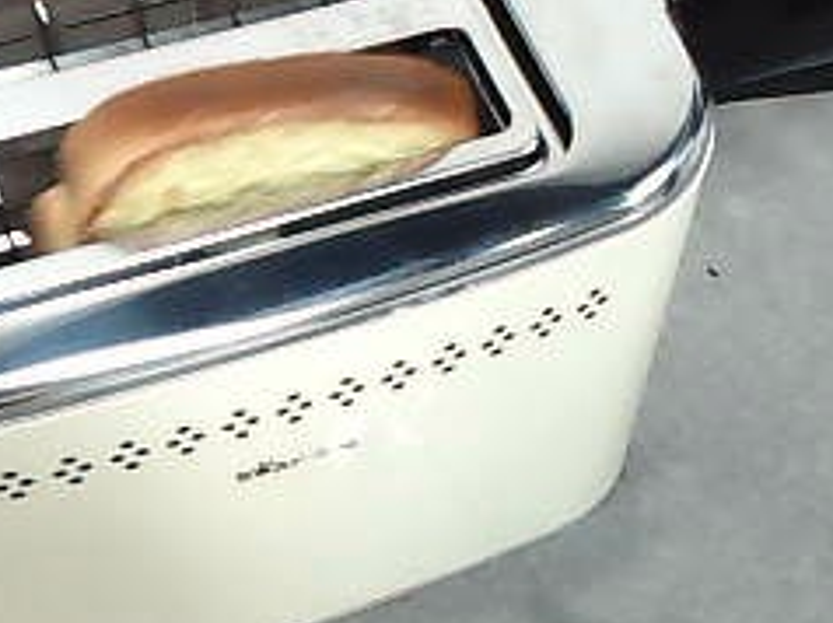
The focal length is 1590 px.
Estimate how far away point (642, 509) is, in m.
0.53
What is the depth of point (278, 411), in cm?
36.8
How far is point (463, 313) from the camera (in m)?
0.37
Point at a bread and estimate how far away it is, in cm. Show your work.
Pixel: (232, 141)
Opposite edges: (53, 187), (464, 84)
Size in the image = √((464 − 53)² + (187 − 84)²) = 424 px
Real size ≈ 10.0 cm
Depth = focal length × real size / size in the image = 1590 × 10.0 / 424 = 37.5 cm
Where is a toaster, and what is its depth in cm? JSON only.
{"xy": [85, 470], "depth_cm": 36.0}
